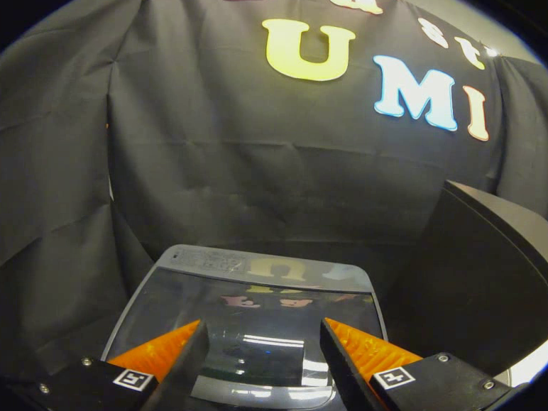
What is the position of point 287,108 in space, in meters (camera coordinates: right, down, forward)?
(0.044, -0.364, 0.700)

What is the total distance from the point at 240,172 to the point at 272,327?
22.50 inches

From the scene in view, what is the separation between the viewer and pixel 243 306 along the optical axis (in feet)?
1.039

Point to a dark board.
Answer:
(483, 276)

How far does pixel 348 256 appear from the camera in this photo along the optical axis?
0.882m

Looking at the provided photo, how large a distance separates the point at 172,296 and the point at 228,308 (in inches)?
3.66

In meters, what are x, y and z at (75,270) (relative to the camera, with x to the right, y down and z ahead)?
(-0.565, 0.190, 0.453)

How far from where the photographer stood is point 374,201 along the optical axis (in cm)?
80.5

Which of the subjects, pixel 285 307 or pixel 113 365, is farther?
pixel 285 307

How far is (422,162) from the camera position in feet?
2.436

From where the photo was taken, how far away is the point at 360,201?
2.653 ft

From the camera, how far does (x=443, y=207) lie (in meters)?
0.290

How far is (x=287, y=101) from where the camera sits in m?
0.693

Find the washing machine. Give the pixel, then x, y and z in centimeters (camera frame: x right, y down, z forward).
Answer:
(248, 319), at (-3.6, 18.8, 29.9)

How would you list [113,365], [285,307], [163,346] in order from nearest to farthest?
[113,365], [163,346], [285,307]

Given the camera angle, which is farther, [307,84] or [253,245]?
[253,245]

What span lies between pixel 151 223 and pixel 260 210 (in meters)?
0.380

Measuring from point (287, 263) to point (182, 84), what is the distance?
646mm

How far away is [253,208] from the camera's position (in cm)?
80.1
